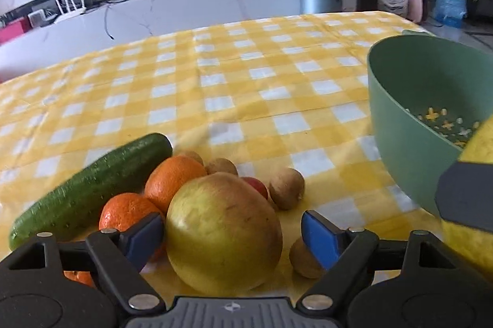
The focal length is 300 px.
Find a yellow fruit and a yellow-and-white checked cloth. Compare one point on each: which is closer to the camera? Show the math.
Yellow fruit: at (222, 231), depth ≈ 12.8 cm
Yellow-and-white checked cloth: at (271, 93), depth ≈ 32.1 cm
Depths: 12.8 < 32.1
Answer: yellow fruit
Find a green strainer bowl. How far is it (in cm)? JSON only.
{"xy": [418, 74], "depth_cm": 24.4}
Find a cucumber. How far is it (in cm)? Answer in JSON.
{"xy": [71, 209], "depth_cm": 18.4}
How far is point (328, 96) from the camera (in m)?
0.308
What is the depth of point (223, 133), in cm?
27.5
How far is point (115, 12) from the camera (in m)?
1.455
